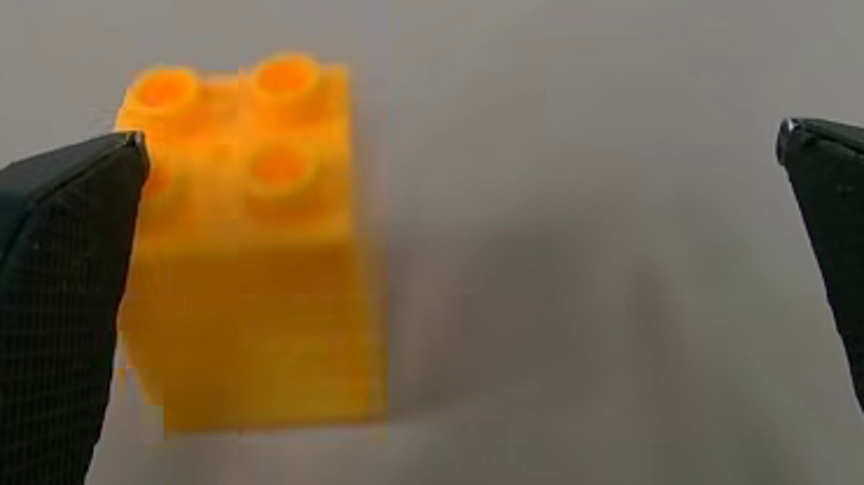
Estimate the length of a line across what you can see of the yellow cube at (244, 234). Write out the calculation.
True span ~ 4.9 cm
Edges: (231, 75), (260, 431)
Apparent span = sqrt((260 - 231)**2 + (431 - 75)**2) = 357 px
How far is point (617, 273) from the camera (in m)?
0.144
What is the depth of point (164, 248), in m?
0.106
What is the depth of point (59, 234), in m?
0.078
